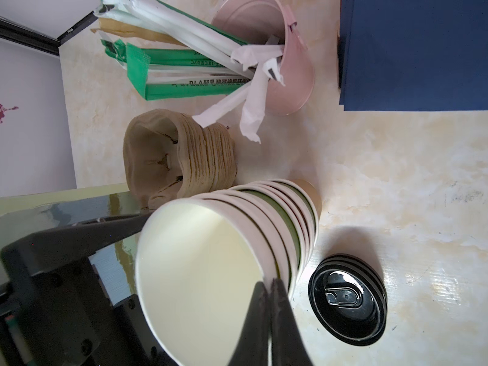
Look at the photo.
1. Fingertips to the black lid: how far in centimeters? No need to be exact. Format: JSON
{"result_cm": 21}
